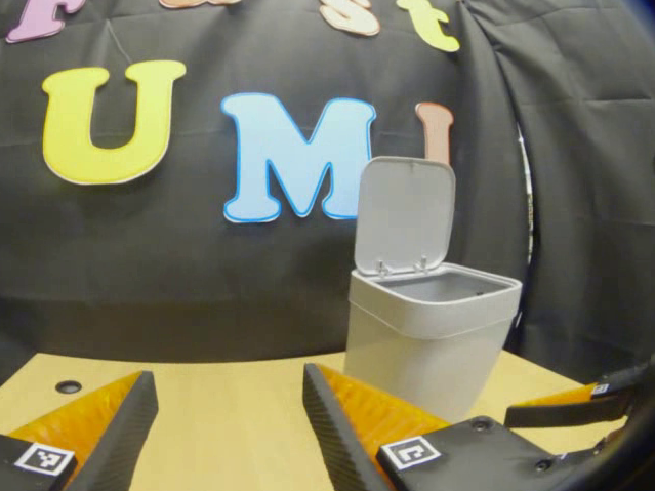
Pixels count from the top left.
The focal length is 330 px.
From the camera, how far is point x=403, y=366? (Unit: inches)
About 15.4 inches

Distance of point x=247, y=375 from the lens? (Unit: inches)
About 26.3 inches

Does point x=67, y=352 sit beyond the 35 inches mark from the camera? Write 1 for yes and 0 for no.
0

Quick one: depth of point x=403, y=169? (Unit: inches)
About 21.6 inches

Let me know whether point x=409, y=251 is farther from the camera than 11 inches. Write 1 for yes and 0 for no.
1

